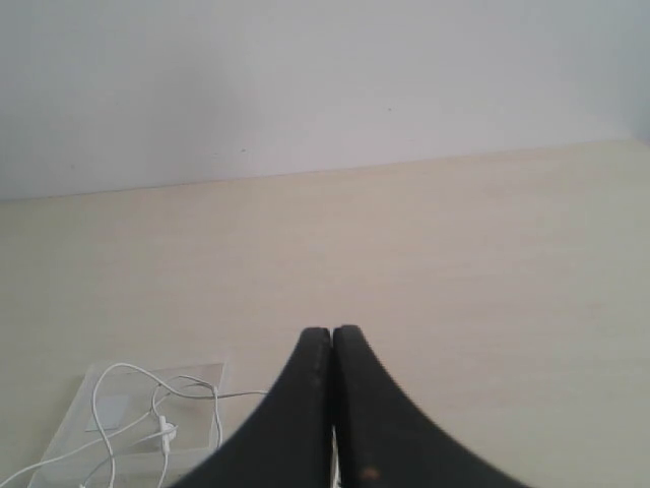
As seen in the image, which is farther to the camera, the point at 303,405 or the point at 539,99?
the point at 539,99

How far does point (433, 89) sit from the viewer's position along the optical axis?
659 millimetres

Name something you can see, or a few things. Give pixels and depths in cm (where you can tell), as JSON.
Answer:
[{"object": "case", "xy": [197, 371], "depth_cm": 39.6}, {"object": "cable", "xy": [163, 433]}]

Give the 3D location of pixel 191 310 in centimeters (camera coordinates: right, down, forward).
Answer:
(-12.3, 8.0, 46.6)

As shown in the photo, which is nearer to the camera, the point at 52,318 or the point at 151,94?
the point at 52,318

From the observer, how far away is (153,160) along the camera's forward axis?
71.2 cm

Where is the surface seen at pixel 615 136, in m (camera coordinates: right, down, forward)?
(0.404, -0.121, 0.698)

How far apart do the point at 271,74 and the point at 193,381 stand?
408 millimetres

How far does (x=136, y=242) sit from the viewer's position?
59.2 cm

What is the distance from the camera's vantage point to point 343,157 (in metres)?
0.711

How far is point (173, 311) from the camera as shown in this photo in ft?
1.533

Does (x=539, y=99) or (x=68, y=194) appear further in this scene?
(x=68, y=194)

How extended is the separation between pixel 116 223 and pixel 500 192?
480 mm

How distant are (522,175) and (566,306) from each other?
262 millimetres

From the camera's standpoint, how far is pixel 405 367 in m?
0.376

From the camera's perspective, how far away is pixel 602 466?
29.4cm

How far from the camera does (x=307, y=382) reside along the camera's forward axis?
9.0 cm

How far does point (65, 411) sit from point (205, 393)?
10.5 centimetres
